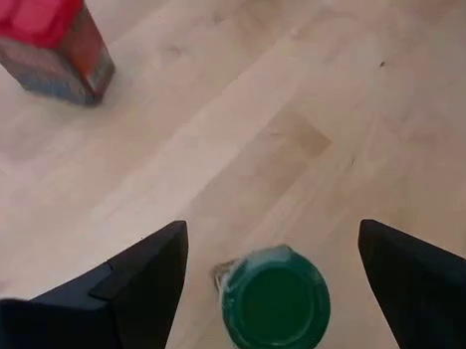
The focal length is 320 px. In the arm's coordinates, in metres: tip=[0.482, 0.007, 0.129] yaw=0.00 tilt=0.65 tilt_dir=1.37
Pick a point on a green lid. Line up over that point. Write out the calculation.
Green lid: at (277, 300)
Spot straight below the gripper: (227, 258)
Gap right in the picture: about 0.008 m
Gap up in the picture: about -0.022 m
Picture right, in the arm's axes = (cos(yaw), sin(yaw)) = (cos(0.00), sin(0.00)) = (1.000, 0.000)
Picture up, in the arm's axes = (-sin(yaw), cos(yaw)) = (0.000, 1.000)
Move = gap right * picture right + gap up * picture up = 0.008 * (1.000, 0.000) + (-0.022) * (0.000, 1.000) = (0.008, -0.022) m
New position = tip + move = (0.482, 0.007) + (0.008, -0.022) = (0.490, -0.015) m
Length of the move = sqrt(0.008^2 + (-0.022)^2) = 0.023 m
Already lined up (within 0.02 m)? 0.023 >= 0.02, so no
